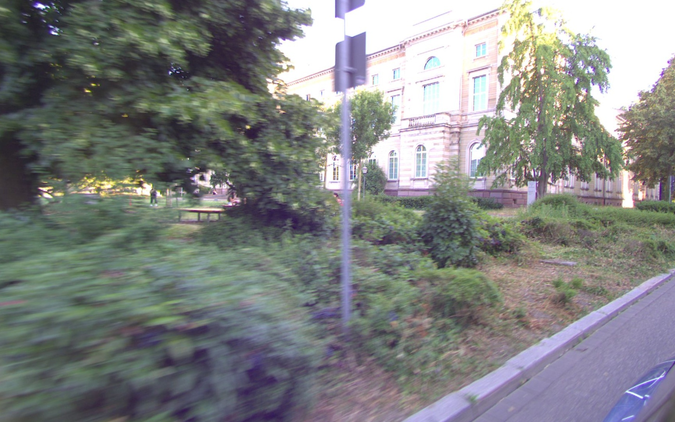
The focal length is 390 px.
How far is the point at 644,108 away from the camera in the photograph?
30.7m

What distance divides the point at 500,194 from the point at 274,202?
110 ft

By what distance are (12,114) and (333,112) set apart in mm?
4737

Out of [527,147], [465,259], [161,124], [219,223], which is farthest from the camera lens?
[527,147]

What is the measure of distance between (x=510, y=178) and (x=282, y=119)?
1158 inches

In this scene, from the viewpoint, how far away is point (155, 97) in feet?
15.1

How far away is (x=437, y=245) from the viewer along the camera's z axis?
6.92m

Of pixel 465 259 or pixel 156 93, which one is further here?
pixel 465 259

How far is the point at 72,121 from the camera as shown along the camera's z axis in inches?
171

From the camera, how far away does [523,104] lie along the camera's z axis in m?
28.2

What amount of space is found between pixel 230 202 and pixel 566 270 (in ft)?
20.8

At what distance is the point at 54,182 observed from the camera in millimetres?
3981

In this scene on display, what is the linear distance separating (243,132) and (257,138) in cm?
120

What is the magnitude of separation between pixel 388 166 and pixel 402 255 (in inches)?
1526

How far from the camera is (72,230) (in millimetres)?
4232

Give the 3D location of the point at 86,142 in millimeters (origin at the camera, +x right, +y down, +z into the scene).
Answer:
(-2818, -736, 4262)

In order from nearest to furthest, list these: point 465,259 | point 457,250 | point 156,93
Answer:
point 156,93 < point 457,250 < point 465,259

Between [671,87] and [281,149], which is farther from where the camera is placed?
[671,87]

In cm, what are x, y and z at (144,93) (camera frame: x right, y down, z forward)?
(-223, -130, 439)

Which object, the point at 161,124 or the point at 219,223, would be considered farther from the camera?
the point at 219,223

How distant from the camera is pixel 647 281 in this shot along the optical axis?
23.5 feet

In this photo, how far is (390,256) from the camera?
656 centimetres

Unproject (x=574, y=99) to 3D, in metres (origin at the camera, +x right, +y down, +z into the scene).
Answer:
(15.41, -7.01, 25.55)
